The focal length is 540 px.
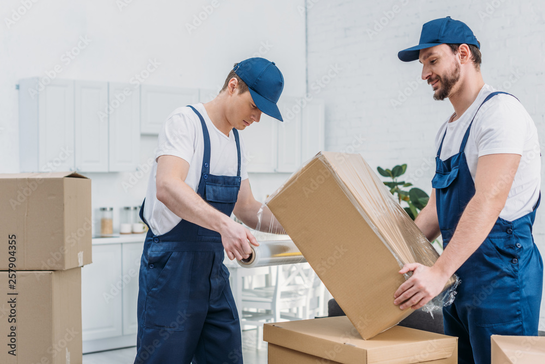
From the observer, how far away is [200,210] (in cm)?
158

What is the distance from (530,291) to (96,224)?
3.91m

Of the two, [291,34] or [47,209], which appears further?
[291,34]

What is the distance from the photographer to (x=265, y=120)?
5.45 meters

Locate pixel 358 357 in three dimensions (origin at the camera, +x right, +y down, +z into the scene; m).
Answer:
(0.20, 0.41, 1.26)

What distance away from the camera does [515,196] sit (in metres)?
1.52

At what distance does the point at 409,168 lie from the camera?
5062 millimetres

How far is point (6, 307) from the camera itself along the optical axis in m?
1.56

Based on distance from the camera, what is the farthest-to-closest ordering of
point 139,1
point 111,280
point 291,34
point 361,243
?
point 291,34 → point 139,1 → point 111,280 → point 361,243

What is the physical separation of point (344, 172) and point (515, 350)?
0.57 meters

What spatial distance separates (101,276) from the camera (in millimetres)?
4227

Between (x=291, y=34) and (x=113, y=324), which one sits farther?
(x=291, y=34)

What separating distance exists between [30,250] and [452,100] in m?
1.35

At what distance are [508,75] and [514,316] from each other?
10.8ft

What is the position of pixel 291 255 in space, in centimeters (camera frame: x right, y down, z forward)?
(6, 22, 161)

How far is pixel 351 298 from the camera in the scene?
4.40 feet

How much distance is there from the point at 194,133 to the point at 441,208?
0.82 m

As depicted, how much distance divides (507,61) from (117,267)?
3525 mm

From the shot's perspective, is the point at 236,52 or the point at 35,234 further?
the point at 236,52

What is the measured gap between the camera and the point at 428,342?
4.39 ft

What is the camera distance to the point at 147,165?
196 inches

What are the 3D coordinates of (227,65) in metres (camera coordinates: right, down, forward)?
(-0.47, -1.22, 5.59)

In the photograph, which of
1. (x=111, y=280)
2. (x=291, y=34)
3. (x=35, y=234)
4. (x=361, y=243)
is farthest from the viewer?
(x=291, y=34)
